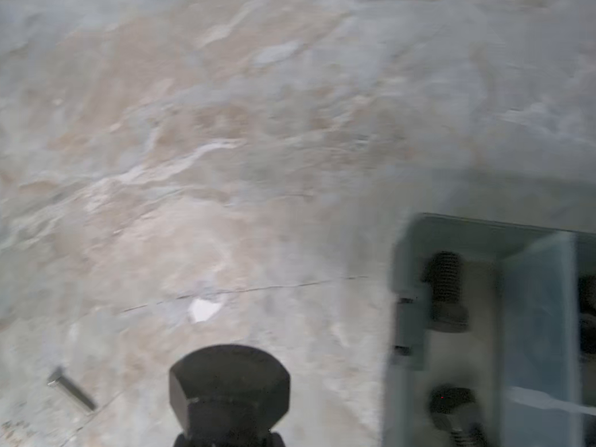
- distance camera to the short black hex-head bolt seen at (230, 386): 8.6 centimeters
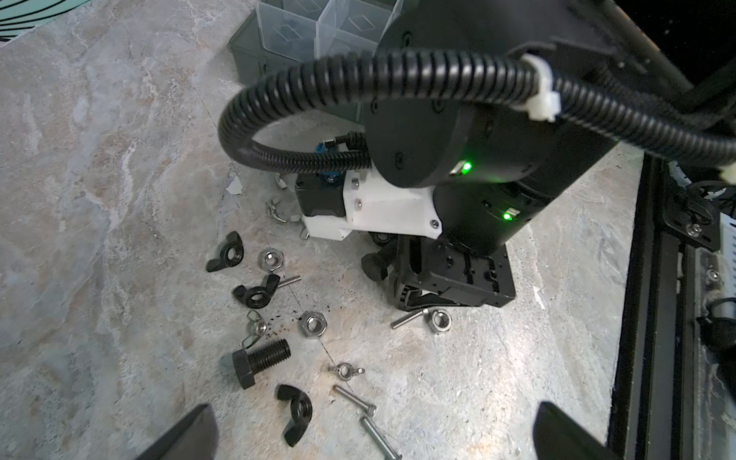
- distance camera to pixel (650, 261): 35.9 centimeters
